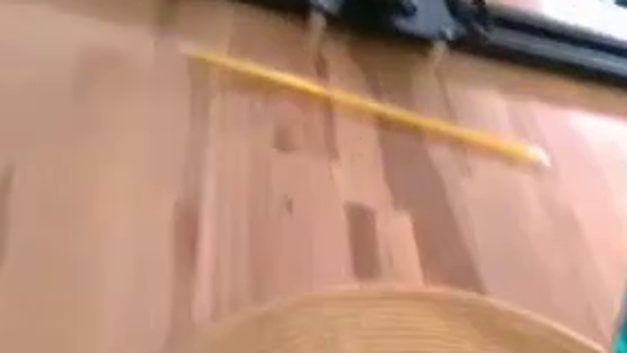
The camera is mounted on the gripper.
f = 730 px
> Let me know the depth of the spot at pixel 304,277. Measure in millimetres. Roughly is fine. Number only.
402
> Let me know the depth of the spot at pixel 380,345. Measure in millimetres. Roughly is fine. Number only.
376
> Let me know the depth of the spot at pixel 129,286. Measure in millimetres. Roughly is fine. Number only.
367
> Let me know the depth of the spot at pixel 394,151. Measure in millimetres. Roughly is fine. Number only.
520
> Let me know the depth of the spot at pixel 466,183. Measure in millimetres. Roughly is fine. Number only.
513
